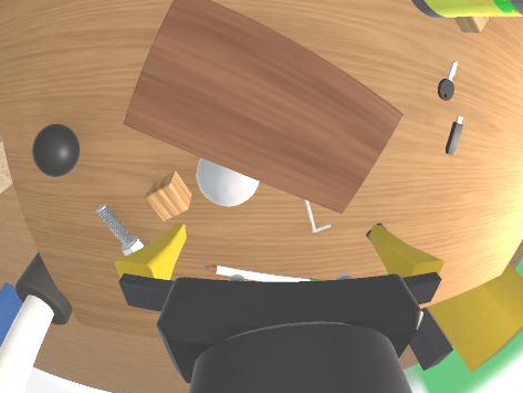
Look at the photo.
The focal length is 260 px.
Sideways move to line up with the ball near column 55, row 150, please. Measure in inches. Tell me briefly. About 5.9 in to the left.
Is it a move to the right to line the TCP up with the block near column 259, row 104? No.
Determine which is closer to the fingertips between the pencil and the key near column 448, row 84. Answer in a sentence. That would be the pencil.
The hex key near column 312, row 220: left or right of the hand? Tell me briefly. Easy: right.
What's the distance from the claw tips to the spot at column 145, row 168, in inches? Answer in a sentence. The fingertips are 4.8 in from the spot at column 145, row 168.
